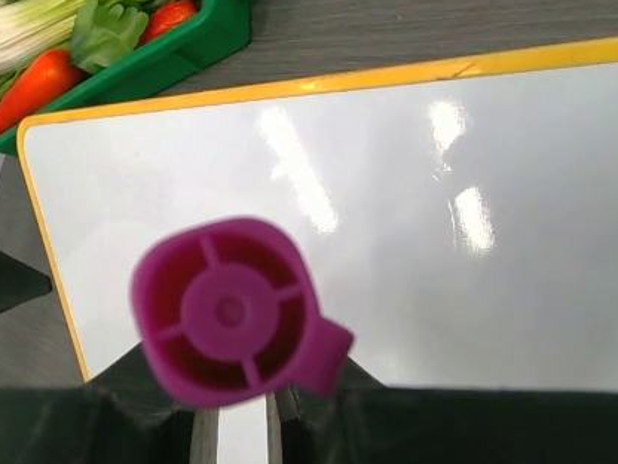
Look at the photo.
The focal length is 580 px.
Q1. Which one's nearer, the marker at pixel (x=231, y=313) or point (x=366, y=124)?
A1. The marker at pixel (x=231, y=313).

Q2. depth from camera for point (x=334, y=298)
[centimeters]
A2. 22.5 centimeters.

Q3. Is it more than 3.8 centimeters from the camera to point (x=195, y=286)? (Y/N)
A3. Y.

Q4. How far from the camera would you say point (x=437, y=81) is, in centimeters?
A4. 17.2 centimeters.

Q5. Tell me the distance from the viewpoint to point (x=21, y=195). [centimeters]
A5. 64.7 centimeters.

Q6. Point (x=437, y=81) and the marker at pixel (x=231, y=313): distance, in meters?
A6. 0.127 meters.

